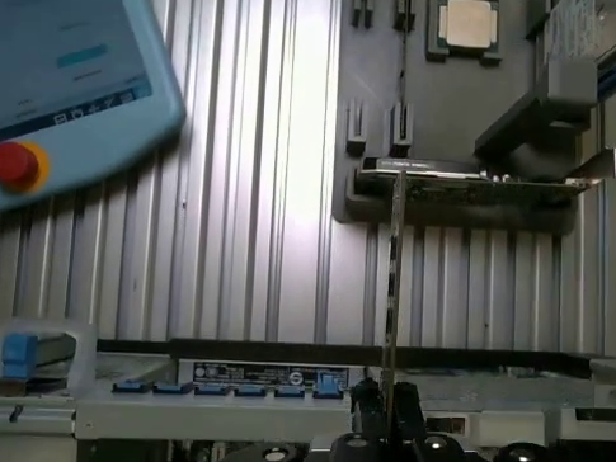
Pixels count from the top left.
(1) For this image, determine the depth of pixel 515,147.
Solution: about 387 mm
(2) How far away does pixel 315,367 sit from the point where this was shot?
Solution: about 383 mm
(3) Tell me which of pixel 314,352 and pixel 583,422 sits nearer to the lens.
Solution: pixel 583,422
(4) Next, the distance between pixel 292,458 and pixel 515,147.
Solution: about 351 mm
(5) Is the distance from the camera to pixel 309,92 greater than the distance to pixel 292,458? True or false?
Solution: true
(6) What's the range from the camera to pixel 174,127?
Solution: about 394 mm
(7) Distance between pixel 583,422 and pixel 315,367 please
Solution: about 195 mm
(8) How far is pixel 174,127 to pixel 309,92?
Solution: about 115 mm
